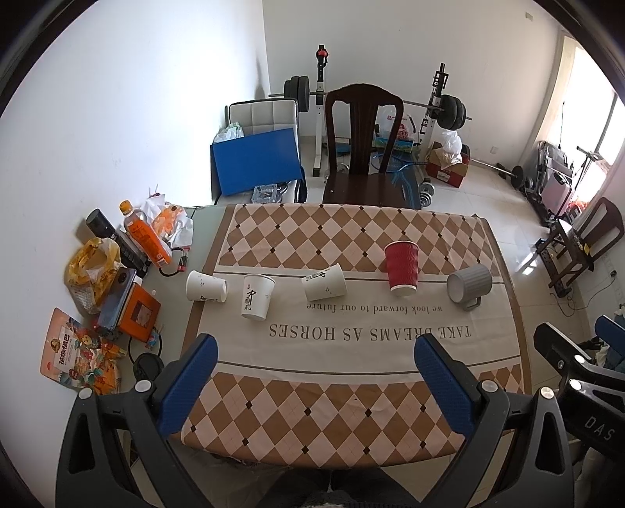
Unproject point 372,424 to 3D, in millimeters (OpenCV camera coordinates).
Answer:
(116, 319, 391)

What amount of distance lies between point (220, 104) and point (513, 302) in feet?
5.070

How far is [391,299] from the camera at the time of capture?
54.4 cm

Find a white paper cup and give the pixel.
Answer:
[324,282]

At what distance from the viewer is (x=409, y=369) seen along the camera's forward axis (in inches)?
17.75

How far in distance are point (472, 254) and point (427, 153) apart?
6.005ft

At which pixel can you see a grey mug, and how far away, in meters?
(469, 285), 0.475 meters

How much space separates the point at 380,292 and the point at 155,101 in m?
0.918

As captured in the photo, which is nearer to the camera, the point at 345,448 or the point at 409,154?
the point at 345,448

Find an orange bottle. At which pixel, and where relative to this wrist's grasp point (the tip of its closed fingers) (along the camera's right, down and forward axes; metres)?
(145,235), offset (-0.424, -0.109, 0.362)

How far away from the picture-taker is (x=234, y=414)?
1.324 ft

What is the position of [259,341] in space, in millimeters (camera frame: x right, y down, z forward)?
(-118, 168, 496)

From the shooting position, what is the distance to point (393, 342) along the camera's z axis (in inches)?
19.23

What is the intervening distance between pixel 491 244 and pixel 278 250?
26.98 inches

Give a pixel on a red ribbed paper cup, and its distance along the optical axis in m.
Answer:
(401, 267), 0.517 m

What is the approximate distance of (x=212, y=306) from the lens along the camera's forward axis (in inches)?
21.29

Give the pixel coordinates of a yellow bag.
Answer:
(94,266)

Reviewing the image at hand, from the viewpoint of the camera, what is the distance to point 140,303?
456 mm

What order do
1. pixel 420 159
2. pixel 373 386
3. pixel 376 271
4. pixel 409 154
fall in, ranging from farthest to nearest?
pixel 420 159, pixel 409 154, pixel 376 271, pixel 373 386

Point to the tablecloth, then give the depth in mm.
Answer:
(352,352), 480 mm

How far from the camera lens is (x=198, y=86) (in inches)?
29.57

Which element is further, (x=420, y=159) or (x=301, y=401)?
(x=420, y=159)

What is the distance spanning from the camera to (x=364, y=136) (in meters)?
1.158
